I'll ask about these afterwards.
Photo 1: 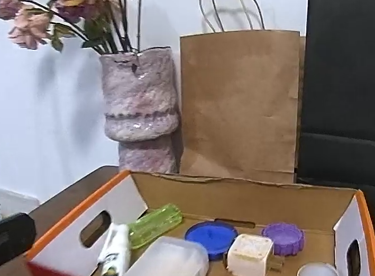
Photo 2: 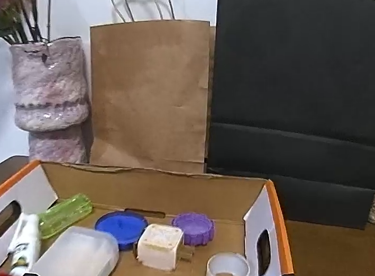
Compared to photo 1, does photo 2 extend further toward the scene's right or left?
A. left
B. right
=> B.
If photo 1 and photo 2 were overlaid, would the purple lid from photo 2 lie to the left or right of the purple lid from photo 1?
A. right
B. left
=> B.
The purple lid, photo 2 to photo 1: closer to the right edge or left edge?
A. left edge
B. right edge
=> B.
